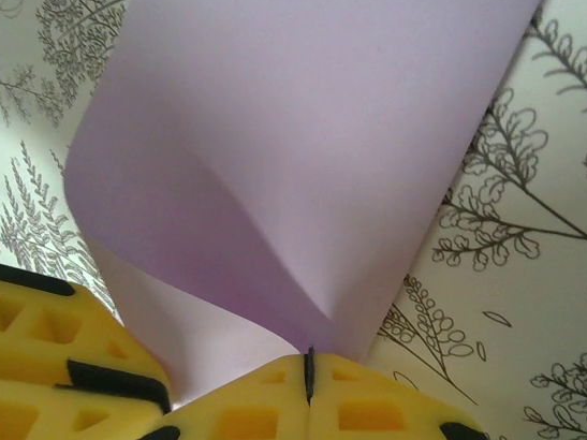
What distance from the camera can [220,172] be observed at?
4.00 inches

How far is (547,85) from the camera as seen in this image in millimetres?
61

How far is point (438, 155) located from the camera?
73 millimetres

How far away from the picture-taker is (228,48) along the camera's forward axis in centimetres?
9.4

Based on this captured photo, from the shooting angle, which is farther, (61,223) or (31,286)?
(61,223)

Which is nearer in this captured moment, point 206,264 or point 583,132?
point 583,132

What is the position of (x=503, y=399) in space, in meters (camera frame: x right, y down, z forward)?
(0.040, 0.034, 0.078)

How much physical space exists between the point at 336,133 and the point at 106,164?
7.3cm

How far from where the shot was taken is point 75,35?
0.452ft

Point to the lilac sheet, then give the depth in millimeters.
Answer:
[311,132], 86 millimeters

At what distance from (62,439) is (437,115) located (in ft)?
0.29

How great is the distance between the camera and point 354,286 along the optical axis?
3.54 inches

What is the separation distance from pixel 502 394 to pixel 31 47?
0.19m

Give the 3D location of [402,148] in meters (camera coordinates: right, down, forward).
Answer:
(0.020, -0.013, 0.076)

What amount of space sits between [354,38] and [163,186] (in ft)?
0.21

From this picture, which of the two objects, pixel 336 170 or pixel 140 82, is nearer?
pixel 336 170

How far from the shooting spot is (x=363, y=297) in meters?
0.09

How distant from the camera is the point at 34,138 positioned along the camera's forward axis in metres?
0.18
